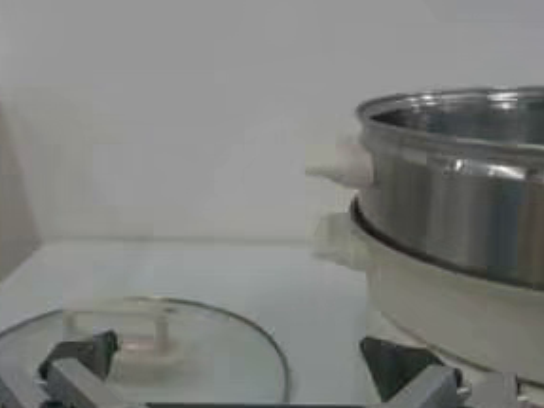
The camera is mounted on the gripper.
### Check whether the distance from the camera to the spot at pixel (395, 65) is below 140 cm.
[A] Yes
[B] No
A

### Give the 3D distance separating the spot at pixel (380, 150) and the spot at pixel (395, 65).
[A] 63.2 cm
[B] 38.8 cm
B

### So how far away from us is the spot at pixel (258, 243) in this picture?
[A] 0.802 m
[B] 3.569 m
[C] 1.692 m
A

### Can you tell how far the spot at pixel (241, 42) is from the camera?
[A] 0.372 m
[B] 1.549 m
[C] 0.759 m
C

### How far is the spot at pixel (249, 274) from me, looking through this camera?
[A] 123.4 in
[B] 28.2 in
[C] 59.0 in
B

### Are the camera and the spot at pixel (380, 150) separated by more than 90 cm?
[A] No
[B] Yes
A

